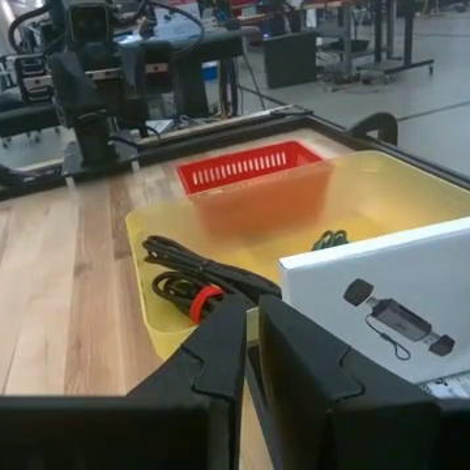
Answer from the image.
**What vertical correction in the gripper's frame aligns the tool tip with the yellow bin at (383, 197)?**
down 5.5 cm

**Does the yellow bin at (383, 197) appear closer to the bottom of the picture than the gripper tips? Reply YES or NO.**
NO

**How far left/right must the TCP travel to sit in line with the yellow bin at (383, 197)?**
right 15.8 cm

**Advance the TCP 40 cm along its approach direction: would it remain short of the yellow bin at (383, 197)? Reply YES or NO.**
NO

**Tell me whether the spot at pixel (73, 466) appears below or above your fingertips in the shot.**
below

